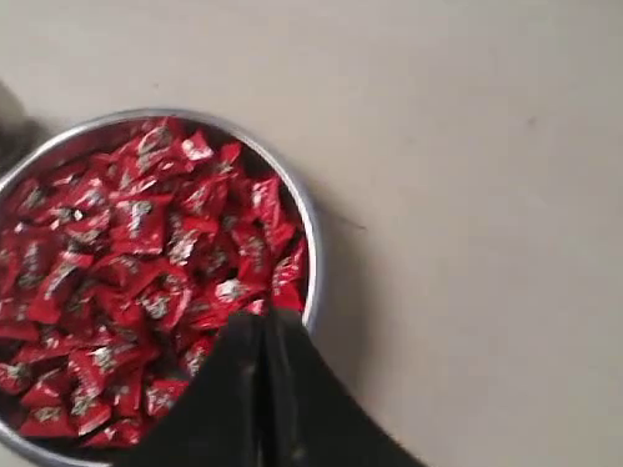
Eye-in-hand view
To approach the red candy located at 125,252 from its side facing away from the gripper, should you come in from the left or right, in the camera's view?
[A] left [B] right
Answer: [A]
Which sideways error, right or left from the camera's view, does the gripper have when the red candy located at 125,252 is the reference?
[A] left [B] right
Answer: [B]
Is the strip of image to the left of the steel bowl located at 100,134 wider than the strip to its right?
[A] no [B] yes
Answer: [A]
